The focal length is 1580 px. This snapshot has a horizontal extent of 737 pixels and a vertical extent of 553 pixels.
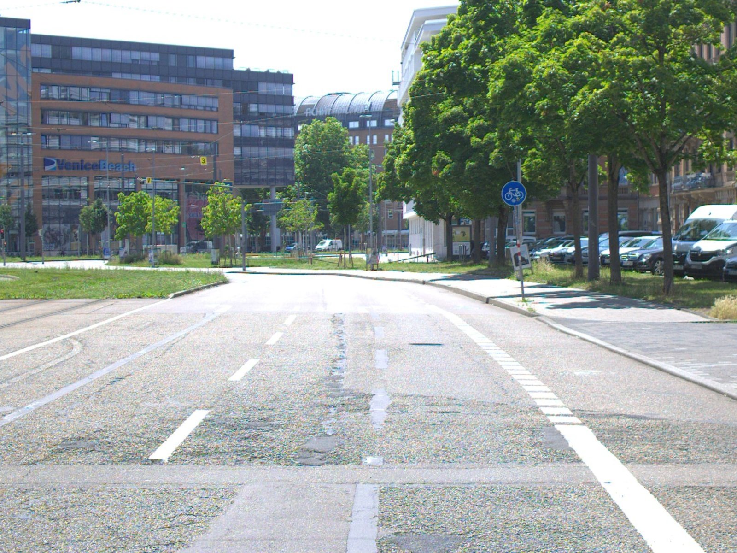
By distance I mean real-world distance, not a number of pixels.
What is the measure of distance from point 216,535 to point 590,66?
30874mm

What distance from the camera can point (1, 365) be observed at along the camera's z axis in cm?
1854

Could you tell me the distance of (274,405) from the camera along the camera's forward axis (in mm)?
14334

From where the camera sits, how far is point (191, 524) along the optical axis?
8.50 meters

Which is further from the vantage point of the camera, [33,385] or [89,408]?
[33,385]

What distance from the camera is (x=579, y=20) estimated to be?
3822 cm

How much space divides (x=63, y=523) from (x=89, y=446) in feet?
10.5

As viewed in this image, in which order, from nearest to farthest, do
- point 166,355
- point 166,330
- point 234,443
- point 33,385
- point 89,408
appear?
1. point 234,443
2. point 89,408
3. point 33,385
4. point 166,355
5. point 166,330

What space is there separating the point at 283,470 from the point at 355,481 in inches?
25.6

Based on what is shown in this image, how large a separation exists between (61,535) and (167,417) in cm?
519

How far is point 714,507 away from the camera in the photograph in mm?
9168

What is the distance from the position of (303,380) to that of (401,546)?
28.9 feet

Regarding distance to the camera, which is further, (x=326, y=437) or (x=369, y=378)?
(x=369, y=378)

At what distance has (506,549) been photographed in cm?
793

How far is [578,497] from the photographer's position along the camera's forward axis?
946 centimetres

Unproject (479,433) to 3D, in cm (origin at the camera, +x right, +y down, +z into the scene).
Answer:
(88, 123, 1247)

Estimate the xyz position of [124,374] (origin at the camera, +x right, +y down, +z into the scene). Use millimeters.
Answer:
(-2670, 1071, 17318)

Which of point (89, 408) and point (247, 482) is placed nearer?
point (247, 482)

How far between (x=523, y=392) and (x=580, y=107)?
2408 centimetres

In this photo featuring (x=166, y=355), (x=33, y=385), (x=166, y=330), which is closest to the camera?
(x=33, y=385)

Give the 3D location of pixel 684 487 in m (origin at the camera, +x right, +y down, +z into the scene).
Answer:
(1.99, 1.32, 9.92)

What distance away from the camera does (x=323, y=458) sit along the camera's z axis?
11.3 metres

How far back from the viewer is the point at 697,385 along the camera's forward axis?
55.2 feet
